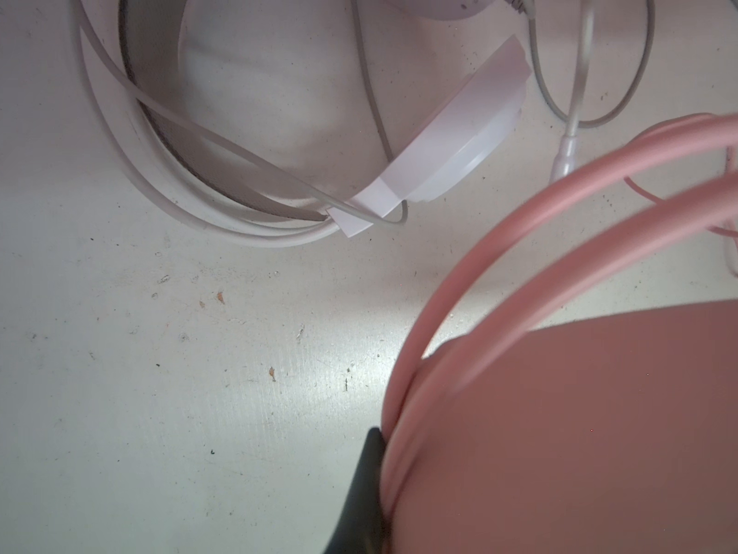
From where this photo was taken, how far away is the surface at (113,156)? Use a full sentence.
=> The surface at (113,156) has a depth from the camera of 19.5 cm.
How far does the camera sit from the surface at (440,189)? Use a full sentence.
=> The distance between the lens and the surface at (440,189) is 16.0 cm.
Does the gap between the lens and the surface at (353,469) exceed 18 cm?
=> Yes
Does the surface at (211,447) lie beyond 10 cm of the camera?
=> Yes
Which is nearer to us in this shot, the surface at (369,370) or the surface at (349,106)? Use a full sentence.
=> Of the surface at (349,106) and the surface at (369,370), the one nearer the lens is the surface at (349,106).
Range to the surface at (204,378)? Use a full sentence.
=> The range from the camera to the surface at (204,378) is 22.9 cm.
